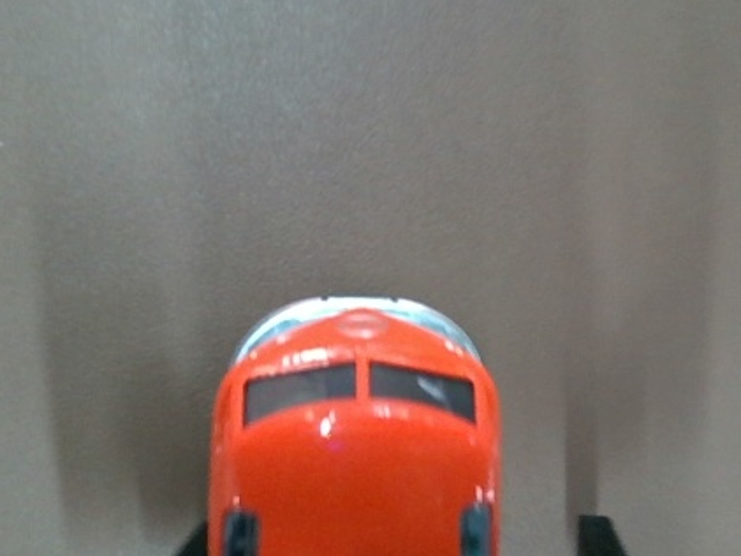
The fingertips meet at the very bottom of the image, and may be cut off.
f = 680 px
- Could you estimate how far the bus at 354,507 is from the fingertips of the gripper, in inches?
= 2.7
